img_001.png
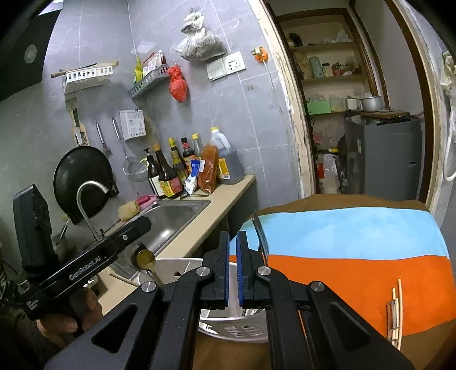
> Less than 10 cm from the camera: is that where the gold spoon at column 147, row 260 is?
no
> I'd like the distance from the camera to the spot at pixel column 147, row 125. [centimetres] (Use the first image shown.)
Depth: 86.5 cm.
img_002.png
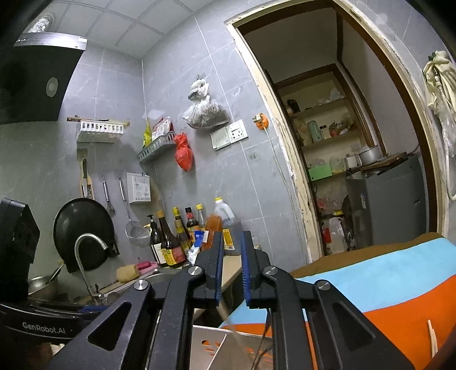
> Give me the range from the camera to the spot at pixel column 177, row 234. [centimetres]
Approximately 82.1 cm.
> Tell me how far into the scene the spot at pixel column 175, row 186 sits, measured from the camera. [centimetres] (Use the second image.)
About 94.6 cm from the camera.
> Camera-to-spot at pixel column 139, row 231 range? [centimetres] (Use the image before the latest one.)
Looks like 16.5 cm.
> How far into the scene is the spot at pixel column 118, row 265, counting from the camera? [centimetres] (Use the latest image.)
Maybe 66.1 cm.
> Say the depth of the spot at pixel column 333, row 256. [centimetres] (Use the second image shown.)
About 38.5 cm from the camera.
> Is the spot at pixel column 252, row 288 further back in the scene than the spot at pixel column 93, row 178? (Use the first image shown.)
no
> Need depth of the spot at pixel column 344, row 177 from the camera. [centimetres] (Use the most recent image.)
Roughly 161.4 cm from the viewpoint.
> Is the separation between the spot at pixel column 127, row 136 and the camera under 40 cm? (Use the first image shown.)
no
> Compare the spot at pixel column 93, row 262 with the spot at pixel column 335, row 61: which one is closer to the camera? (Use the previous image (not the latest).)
The spot at pixel column 93, row 262 is nearer.
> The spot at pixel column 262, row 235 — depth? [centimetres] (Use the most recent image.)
Somewhere near 73.7 cm.
